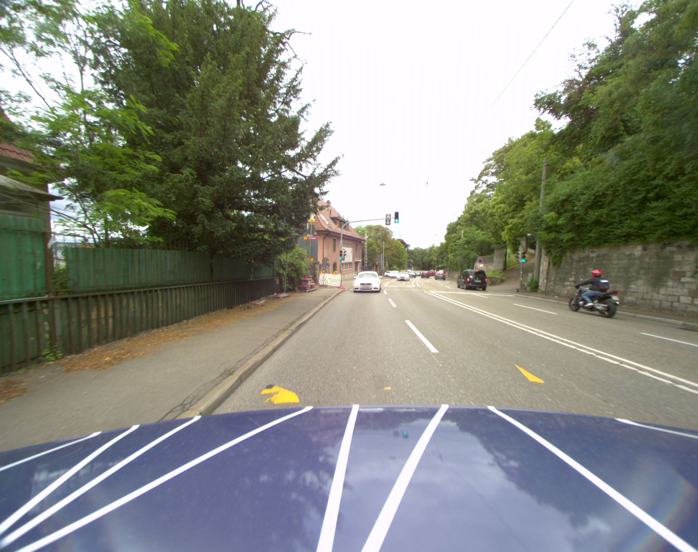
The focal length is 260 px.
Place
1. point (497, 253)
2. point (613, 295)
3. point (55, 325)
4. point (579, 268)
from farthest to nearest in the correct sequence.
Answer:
point (497, 253) > point (579, 268) > point (613, 295) > point (55, 325)

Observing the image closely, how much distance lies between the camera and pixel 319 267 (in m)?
22.6

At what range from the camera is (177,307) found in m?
6.47

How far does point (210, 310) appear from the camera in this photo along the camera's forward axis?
25.7 feet

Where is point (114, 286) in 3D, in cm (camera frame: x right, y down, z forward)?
(-420, 18, 488)

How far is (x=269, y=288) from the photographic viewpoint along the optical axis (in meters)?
12.5

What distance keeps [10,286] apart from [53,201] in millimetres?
5375

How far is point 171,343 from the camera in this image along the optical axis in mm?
5457

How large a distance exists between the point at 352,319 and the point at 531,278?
1818 centimetres

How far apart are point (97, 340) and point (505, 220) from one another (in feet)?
108

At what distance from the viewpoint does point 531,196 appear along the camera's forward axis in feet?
86.1

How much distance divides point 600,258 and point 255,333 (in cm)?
1672

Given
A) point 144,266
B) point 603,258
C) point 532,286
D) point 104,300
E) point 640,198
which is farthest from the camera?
point 532,286

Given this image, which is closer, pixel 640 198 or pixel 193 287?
pixel 193 287

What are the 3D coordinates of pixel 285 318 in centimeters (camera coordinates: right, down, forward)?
(-200, 134, 845)

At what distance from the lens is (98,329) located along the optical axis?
457 centimetres

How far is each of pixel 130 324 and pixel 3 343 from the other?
1.81 metres

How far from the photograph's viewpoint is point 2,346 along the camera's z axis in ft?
11.0

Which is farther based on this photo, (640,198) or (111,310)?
(640,198)

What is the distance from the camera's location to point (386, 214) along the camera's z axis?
2234 cm

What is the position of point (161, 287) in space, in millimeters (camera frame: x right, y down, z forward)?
(-4165, 263, 6022)

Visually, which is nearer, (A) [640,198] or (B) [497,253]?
(A) [640,198]

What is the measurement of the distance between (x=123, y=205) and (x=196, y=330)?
10.4ft
